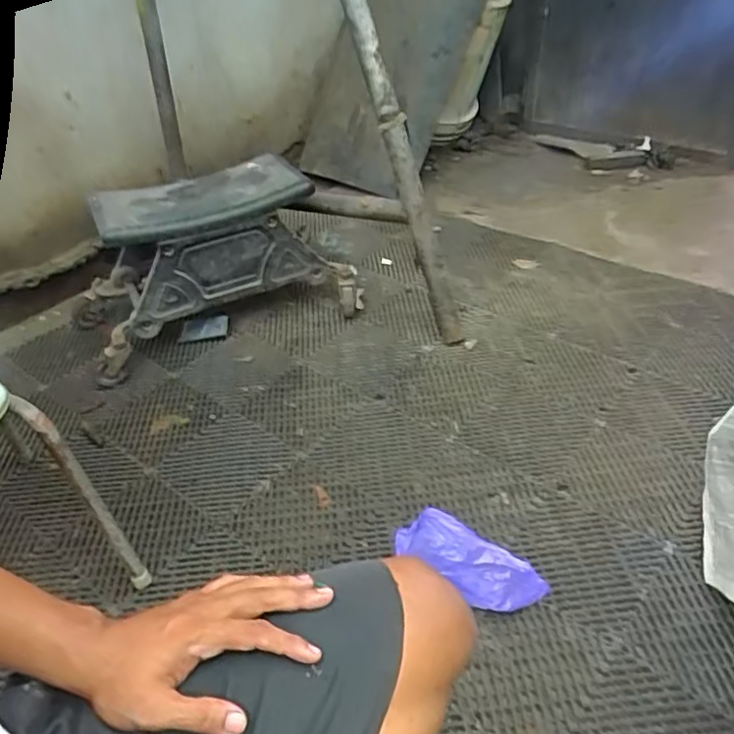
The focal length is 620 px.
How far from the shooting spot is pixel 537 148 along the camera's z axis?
2318mm

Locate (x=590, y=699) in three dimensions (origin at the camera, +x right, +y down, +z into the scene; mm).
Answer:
(288, 428, 804)

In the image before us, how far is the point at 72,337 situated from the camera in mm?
1503

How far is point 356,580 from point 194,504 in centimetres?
61.6

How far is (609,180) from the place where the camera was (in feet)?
6.878

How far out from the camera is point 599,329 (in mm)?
1422

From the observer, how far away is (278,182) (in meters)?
1.389

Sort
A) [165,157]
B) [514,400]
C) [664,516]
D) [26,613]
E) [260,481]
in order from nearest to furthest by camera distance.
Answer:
[26,613], [664,516], [260,481], [514,400], [165,157]

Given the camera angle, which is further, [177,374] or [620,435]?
[177,374]

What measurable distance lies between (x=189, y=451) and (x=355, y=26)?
0.867 metres

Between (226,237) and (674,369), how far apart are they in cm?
97.9

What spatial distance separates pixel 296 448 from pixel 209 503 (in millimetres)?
191

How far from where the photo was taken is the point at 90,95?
68.21 inches

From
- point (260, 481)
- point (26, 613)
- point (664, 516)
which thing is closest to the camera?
point (26, 613)

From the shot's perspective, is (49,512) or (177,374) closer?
(49,512)

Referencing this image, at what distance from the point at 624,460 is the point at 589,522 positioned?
0.163 m

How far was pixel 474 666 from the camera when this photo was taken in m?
0.848

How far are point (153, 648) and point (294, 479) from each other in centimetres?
66.3

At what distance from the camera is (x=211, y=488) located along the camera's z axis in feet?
3.682

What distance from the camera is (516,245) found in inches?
67.76

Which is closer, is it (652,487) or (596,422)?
(652,487)

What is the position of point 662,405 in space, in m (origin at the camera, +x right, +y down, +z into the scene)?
(0.574, 0.075, 1.210)

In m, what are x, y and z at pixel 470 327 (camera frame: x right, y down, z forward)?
(0.243, -0.093, 1.461)
